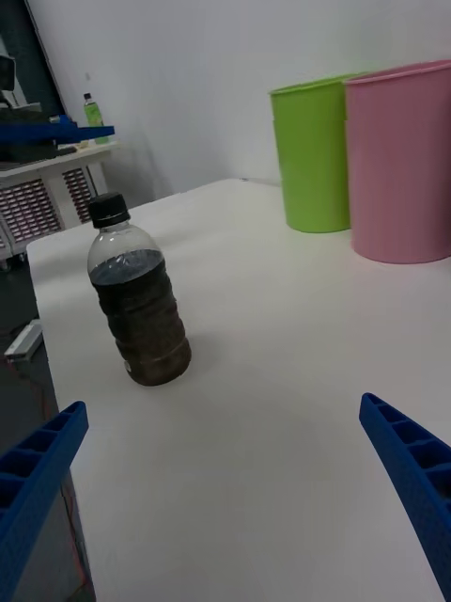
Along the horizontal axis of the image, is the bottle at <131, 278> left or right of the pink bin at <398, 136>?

left

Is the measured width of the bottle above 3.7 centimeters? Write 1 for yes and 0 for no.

1

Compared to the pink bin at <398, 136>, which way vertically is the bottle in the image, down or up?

down

